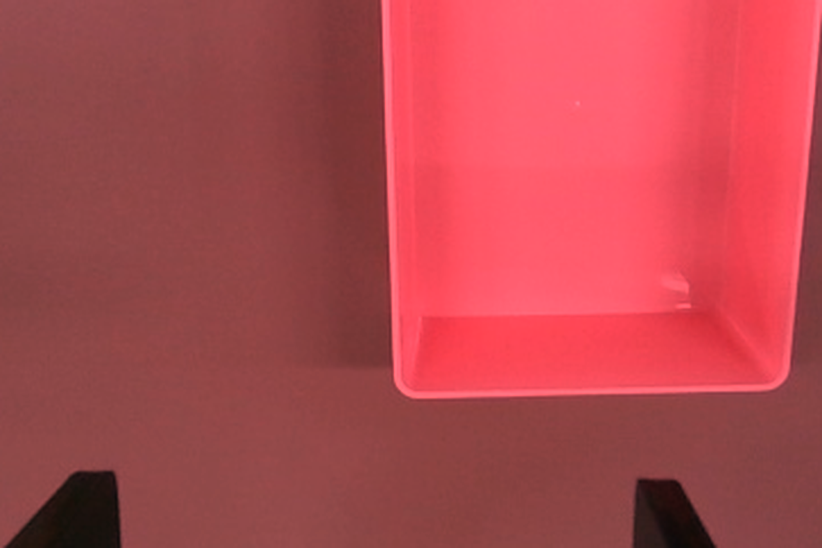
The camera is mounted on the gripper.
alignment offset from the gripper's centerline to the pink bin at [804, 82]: Right 0.217 m, up 0.073 m.
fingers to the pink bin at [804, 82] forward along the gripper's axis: 0.335 m.
